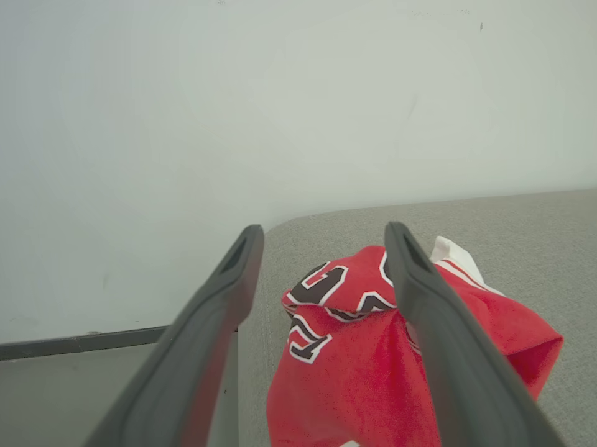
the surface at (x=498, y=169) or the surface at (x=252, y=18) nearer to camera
The surface at (x=252, y=18), by the look of it.
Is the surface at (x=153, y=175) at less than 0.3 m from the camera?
no
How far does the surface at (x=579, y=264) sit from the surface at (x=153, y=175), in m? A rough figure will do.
Around 0.57 m, point to point.
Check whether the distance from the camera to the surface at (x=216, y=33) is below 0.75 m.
yes
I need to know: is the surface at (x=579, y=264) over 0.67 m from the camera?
no
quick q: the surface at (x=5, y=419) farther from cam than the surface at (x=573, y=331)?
yes
